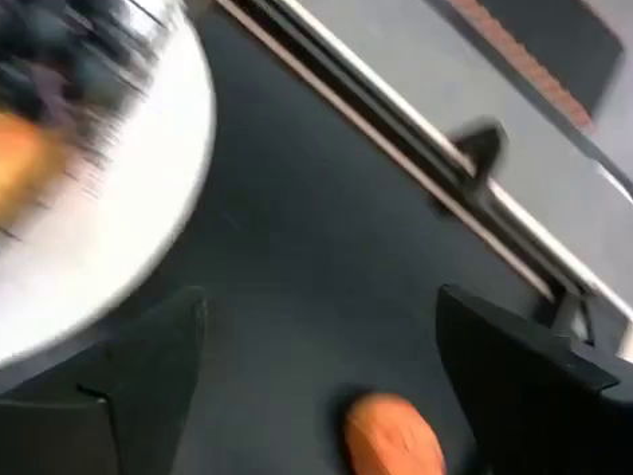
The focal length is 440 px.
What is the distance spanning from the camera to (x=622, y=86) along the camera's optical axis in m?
1.799

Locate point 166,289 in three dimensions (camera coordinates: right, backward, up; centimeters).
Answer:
(-10.2, -29.0, -3.5)

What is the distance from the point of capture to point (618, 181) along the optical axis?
1.711 m

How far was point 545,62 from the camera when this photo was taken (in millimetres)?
1666

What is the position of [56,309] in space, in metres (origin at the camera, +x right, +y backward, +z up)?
(-0.164, -0.263, -0.045)

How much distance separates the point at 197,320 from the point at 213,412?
225mm

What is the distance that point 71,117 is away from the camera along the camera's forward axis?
0.640 feet

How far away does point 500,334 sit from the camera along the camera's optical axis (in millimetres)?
80

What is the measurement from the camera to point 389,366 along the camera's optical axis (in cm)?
34.1

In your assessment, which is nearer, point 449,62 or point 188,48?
point 188,48

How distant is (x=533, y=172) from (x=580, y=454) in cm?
168.4

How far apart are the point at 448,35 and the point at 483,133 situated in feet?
4.325

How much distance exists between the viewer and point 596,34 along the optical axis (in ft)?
5.872

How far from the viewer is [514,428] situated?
7.8 centimetres

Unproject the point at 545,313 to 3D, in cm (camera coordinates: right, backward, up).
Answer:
(20.5, -40.4, -6.8)

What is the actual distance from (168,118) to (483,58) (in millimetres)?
1533

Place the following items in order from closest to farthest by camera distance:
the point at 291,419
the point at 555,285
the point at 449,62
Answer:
the point at 291,419 → the point at 555,285 → the point at 449,62

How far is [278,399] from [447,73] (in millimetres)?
1437

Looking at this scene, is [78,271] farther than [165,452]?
Yes

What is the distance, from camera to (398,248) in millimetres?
359

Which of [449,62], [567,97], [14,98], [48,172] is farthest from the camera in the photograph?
[567,97]

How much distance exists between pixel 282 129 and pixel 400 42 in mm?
1268

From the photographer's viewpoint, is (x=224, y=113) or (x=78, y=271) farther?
(x=224, y=113)
